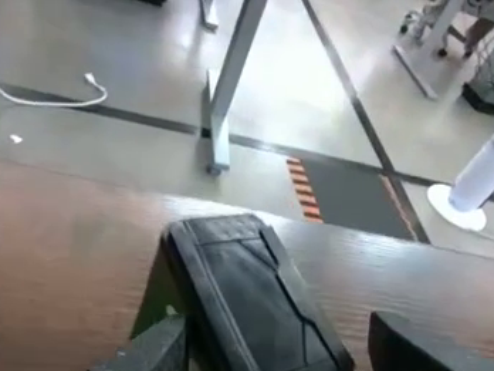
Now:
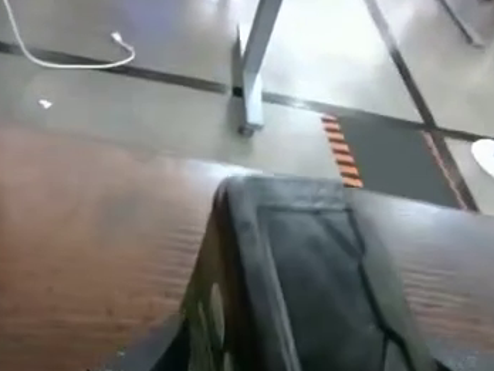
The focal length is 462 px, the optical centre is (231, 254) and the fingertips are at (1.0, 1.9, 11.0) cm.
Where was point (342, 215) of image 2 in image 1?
[258, 240]
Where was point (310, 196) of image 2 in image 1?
[232, 230]
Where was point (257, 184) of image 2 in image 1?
[194, 226]
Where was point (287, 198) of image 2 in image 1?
[216, 234]
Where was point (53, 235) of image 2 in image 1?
[31, 254]
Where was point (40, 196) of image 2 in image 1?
[18, 222]
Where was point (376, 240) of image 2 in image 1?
[286, 257]
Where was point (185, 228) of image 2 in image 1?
[147, 250]
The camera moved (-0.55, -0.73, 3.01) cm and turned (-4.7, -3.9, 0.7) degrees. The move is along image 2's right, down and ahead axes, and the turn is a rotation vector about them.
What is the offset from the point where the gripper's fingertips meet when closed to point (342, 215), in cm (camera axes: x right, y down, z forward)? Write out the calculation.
In image 1: (258, 240)
Lens distortion: small
Without the rotation = (258, 240) rotated by (4.7, 3.9, -0.7) degrees = (290, 201)
Disparity in x = 290 − 342 = -52 px
Pixels from centre = 290 − 231 = 59 px
Depth = (focal length × move right − pixels from centre × move ahead) ÷ disparity = (462 × (-0.55) − 59 × 3.01) ÷ (-52) = (-254.1 − 177.59) ÷ (-52) = -431.69 ÷ (-52) = 8.3 cm
Right of the camera = (x − centre x) × depth ÷ focal length = (342 − 231) × 8.3 ÷ 462 = 2.0 cm
Down from the camera = (y − centre y) × depth ÷ focal length = (215 − 254) × 8.3 ÷ 462 = -0.7 cm
From the fingertips = (right, down, depth) − fingertips = (2.0, -0.7, 8.3) − (1.0, 1.9, 11.0) = (1.0, -2.6, -2.7) cm
Is that point where the fingertips would close? no
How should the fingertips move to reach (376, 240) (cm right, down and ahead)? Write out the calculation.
In image 1: (286, 257)
Lens distortion: small
Without the rotation = (286, 257) rotated by (4.7, 3.9, -0.7) degrees = (318, 218)
Disparity in x = 318 − 376 = -58 px
Pixels from centre = 318 − 231 = 87 px
Depth = (focal length × move right − pixels from centre × move ahead) ÷ disparity = (462 × (-0.55) − 87 × 3.01) ÷ (-58) = (-254.1 − 261.87) ÷ (-58) = -515.97 ÷ (-58) = 8.9 cm
Right of the camera = (x − centre x) × depth ÷ focal length = (376 − 231) × 8.9 ÷ 462 = 2.8 cm
Down from the camera = (y − centre y) × depth ÷ focal length = (240 − 254) × 8.9 ÷ 462 = -0.3 cm
From the fingertips = (right, down, depth) − fingertips = (2.8, -0.3, 8.9) − (1.0, 1.9, 11.0) = (1.8, -2.2, -2.1) cm
Is that point where the fingertips would close? no
